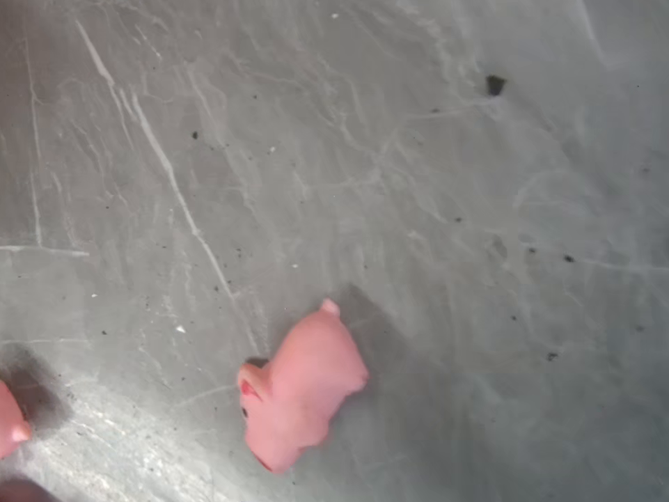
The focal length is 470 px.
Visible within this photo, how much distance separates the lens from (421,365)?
0.165 m

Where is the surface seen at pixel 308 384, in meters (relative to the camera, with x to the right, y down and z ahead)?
(-0.009, 0.036, 0.136)

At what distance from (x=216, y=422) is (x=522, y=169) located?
0.433ft

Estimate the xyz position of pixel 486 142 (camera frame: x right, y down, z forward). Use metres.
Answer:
(0.049, -0.034, 0.176)

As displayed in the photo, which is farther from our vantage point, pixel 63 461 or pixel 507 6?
pixel 507 6

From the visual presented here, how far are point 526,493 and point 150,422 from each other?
4.92 inches

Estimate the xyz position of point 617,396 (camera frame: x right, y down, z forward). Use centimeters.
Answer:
(8.5, 4.3, 16.7)

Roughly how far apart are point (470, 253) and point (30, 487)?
17.6 cm

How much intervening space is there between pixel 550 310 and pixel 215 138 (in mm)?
126

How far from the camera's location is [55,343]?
6.27 inches

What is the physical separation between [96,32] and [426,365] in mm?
173

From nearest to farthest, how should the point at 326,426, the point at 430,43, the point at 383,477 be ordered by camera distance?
the point at 326,426, the point at 383,477, the point at 430,43

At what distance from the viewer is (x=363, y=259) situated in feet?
0.553

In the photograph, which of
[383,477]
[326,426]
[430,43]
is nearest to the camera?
[326,426]

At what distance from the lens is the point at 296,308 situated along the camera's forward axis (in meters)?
0.165

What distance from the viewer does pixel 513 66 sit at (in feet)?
0.591

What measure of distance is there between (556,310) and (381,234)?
5.9cm

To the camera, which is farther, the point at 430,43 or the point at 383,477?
the point at 430,43

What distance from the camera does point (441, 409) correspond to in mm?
163

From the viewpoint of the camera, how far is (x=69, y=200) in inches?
6.56

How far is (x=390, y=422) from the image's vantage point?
16.2cm

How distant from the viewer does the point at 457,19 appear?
182mm
